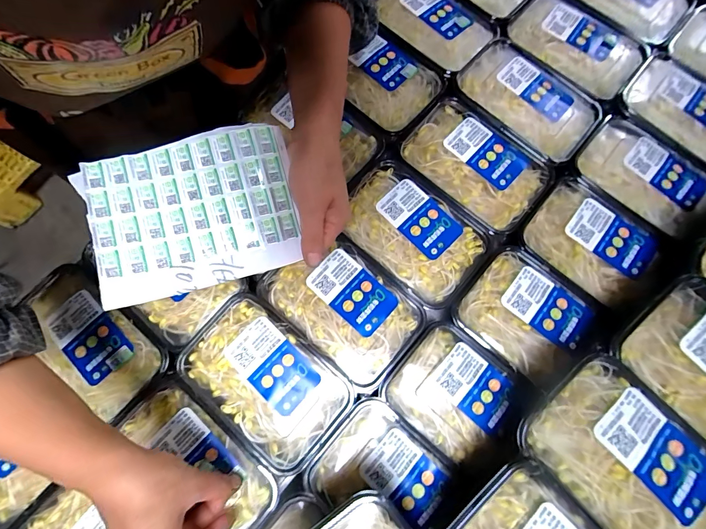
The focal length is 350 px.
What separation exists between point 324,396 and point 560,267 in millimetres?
316

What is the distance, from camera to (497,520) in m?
0.293

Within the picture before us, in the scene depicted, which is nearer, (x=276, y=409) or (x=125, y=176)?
(x=125, y=176)

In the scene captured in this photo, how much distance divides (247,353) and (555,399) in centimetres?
31.0

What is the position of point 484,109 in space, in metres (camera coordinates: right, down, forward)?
(0.173, -0.205, 0.458)

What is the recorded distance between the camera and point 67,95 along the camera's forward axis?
24.8 cm

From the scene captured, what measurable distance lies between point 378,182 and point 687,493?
41.4 cm

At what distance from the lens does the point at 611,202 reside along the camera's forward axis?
430mm

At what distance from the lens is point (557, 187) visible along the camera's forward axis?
0.442 meters

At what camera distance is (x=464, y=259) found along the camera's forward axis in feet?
1.386

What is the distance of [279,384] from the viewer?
1.234 feet

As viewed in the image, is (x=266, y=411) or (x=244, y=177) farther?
(x=266, y=411)

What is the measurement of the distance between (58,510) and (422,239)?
1.599 ft

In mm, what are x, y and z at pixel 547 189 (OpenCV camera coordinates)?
(247, -96, 441)

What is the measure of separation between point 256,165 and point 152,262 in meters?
0.131

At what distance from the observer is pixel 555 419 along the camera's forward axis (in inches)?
12.35

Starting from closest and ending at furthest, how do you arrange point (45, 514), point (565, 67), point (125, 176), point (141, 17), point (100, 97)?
point (141, 17), point (100, 97), point (125, 176), point (45, 514), point (565, 67)

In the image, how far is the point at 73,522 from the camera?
0.355 metres

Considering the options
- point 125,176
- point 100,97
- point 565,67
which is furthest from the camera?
point 565,67

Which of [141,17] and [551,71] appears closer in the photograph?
[141,17]

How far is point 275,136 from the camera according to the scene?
34.3 centimetres

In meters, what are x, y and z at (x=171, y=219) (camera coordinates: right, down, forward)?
(-0.170, -0.042, 0.325)

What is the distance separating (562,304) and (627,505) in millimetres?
190
